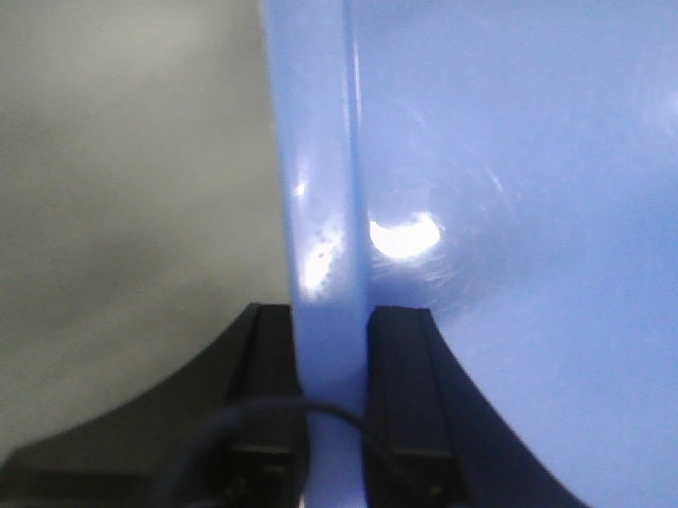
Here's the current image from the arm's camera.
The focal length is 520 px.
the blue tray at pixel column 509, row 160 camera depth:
139 millimetres.
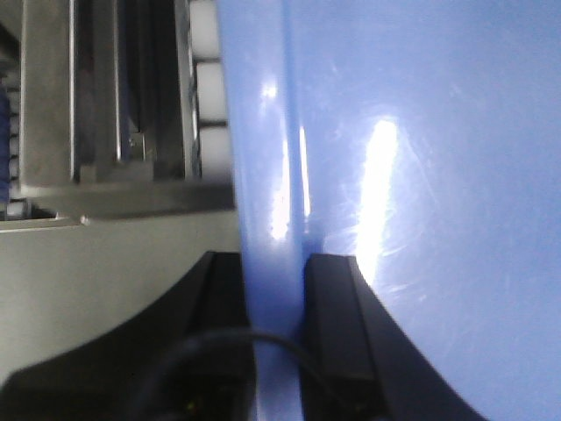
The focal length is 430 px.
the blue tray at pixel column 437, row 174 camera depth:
156 millimetres.
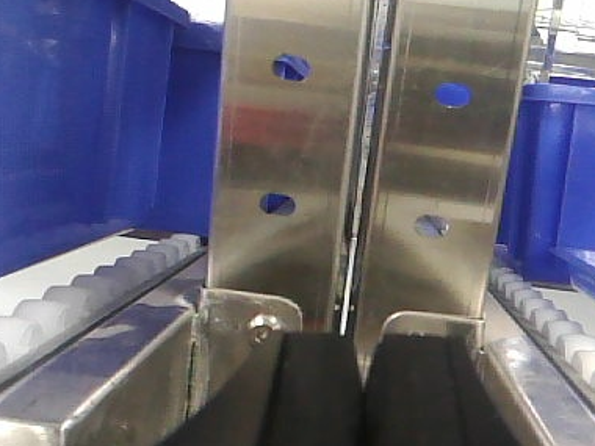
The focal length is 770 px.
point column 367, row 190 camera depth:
279 millimetres.
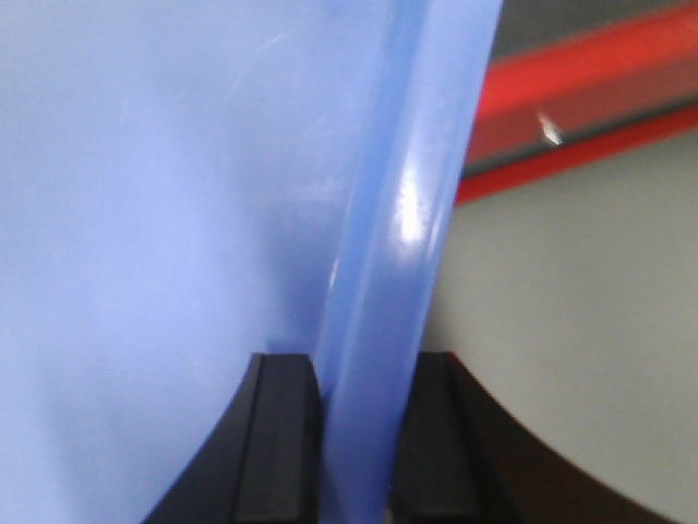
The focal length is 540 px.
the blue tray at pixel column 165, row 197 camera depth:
147 millimetres.
